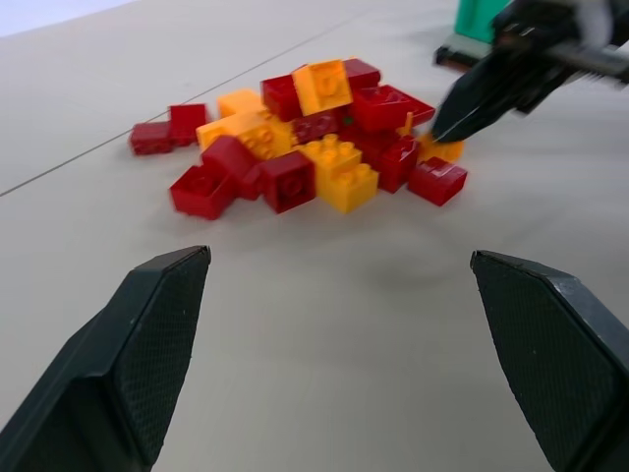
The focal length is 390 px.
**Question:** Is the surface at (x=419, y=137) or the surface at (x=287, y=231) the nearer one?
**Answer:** The surface at (x=287, y=231)

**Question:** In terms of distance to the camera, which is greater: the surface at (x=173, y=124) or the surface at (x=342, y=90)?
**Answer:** The surface at (x=173, y=124)

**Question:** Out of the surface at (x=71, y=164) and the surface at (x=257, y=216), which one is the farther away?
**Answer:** The surface at (x=71, y=164)

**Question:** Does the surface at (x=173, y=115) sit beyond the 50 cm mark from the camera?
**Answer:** No

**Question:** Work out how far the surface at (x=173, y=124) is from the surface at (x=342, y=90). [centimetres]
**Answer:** 13.3 cm

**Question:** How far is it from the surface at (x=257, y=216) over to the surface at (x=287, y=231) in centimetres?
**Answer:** 2.3 cm

